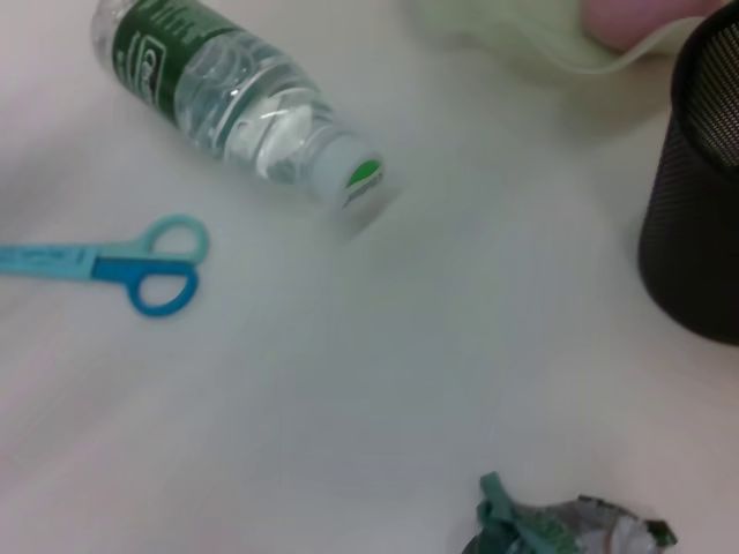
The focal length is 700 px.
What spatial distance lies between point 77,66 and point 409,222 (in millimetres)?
244

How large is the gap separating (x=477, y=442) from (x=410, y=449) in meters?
0.03

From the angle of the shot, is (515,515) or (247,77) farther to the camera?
(247,77)

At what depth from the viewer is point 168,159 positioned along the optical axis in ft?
1.25

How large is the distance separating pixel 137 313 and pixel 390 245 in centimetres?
12.6

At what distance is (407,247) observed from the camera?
32.6cm

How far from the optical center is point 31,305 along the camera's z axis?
0.35 metres

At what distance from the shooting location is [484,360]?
29.4 cm

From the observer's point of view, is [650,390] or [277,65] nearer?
[650,390]

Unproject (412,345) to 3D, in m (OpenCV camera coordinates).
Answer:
(0.015, 0.029, 0.303)

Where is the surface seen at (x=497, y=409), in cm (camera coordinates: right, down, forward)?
(4.9, 5.3, 28.4)

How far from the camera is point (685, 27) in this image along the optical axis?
0.30 meters

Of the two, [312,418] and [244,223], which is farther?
[244,223]

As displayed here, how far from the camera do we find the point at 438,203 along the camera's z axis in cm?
33.4

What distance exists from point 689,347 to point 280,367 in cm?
17.1

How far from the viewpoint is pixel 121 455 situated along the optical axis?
306mm

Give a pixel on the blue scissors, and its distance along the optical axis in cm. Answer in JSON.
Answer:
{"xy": [110, 260], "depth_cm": 35.2}

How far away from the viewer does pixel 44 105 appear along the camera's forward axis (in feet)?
1.38
